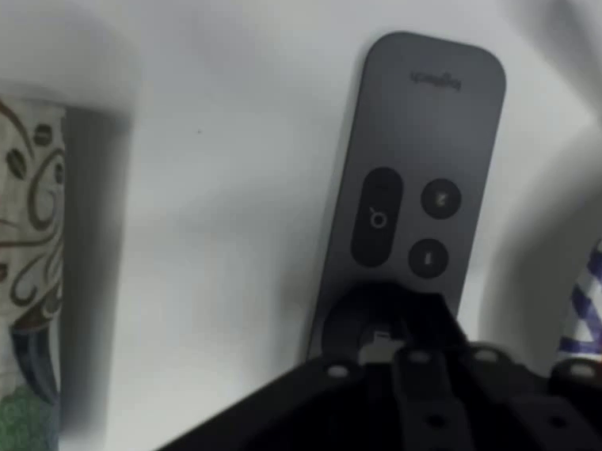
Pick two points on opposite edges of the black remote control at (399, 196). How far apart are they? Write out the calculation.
True span ≈ 4.7 cm
Edges: (336, 183), (479, 214)
Span in the image = √((479 - 336)² + (214 - 183)²) = 146 px
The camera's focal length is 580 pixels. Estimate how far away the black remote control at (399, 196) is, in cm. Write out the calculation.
Depth = focal length × true span / span in the image = 580 × 4.7 / 146 = 18.7 cm
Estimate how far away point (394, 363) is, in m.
0.125
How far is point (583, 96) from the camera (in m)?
0.193
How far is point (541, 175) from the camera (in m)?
0.195
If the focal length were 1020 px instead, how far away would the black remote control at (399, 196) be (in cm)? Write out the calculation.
Depth = focal length × true span / span in the image = 1020 × 4.7 / 146 = 32.8 cm
